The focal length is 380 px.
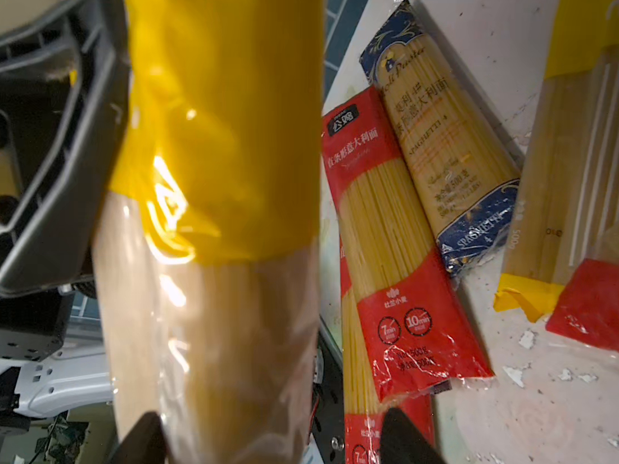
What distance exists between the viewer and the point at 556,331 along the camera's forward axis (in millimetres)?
221

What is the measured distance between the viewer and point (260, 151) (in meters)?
0.06

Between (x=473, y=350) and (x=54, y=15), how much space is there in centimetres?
31.1

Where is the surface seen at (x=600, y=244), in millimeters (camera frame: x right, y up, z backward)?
(145, -5, -212)

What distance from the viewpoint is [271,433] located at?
74 millimetres

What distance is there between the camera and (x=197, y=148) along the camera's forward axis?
0.06 meters

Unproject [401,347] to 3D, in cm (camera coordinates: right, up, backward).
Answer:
(7.1, -8.6, -32.3)

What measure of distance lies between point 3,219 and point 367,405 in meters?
0.33

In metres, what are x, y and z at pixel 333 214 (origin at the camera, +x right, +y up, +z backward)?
(0.028, 0.021, -0.500)

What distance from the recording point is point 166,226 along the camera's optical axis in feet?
0.20

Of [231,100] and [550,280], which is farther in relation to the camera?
[550,280]

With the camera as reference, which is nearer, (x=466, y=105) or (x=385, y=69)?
(x=466, y=105)

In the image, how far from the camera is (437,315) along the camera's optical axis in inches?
12.38

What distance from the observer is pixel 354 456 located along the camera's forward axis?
349 millimetres

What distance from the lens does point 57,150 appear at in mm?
73

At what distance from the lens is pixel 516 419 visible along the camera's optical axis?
0.910 feet

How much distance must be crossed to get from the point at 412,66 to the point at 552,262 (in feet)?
0.74

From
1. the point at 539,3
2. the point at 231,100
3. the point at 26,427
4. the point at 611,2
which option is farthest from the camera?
the point at 26,427

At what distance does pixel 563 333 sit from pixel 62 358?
40.8cm

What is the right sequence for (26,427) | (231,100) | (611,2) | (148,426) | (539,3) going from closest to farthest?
1. (231,100)
2. (148,426)
3. (611,2)
4. (539,3)
5. (26,427)

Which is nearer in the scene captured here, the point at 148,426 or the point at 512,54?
the point at 148,426

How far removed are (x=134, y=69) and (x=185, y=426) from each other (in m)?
0.06

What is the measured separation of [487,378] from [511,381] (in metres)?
0.02
